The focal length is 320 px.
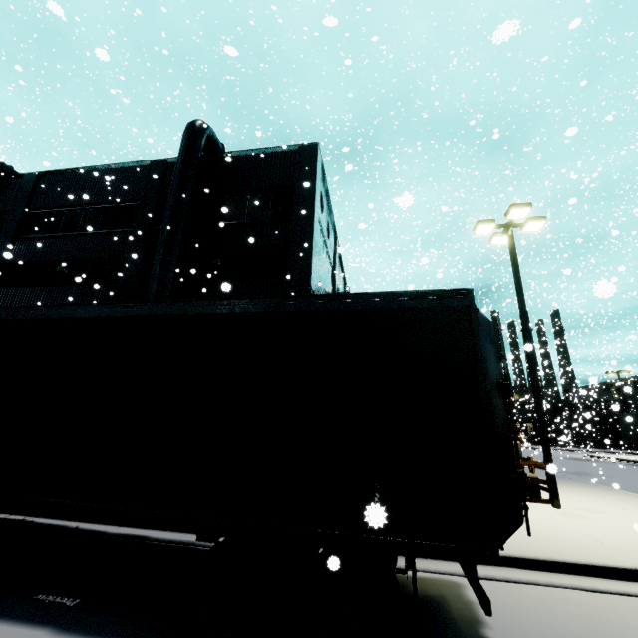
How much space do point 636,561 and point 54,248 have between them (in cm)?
2314

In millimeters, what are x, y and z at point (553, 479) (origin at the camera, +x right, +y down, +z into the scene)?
(7083, 4858, 9625)

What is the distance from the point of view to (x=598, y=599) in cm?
482

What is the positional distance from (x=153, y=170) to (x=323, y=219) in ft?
30.2

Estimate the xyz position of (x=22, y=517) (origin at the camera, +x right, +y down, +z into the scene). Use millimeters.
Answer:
(-6697, 4491, 7203)

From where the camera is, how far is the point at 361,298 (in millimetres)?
4203

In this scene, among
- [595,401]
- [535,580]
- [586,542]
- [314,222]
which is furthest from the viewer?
[595,401]

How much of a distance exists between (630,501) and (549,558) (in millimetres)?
8789

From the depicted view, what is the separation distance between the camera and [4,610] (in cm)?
394

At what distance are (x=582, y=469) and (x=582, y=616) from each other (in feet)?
85.6

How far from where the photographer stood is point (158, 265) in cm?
1242

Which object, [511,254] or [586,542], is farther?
[511,254]

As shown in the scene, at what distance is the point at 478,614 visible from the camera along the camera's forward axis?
429 cm

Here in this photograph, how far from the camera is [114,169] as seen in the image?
17.3 m

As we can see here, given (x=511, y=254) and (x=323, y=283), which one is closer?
(x=511, y=254)

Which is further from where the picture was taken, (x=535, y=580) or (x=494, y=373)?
(x=535, y=580)

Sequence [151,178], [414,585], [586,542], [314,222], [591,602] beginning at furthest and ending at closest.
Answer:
[151,178], [314,222], [586,542], [591,602], [414,585]

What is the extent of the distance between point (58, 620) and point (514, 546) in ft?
23.9

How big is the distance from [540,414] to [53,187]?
25.3 m

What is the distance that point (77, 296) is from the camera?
49.3ft

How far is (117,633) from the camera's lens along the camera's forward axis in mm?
3605

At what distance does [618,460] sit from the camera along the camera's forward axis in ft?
110

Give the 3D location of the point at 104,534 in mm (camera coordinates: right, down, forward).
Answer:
(-4385, 4406, 6512)
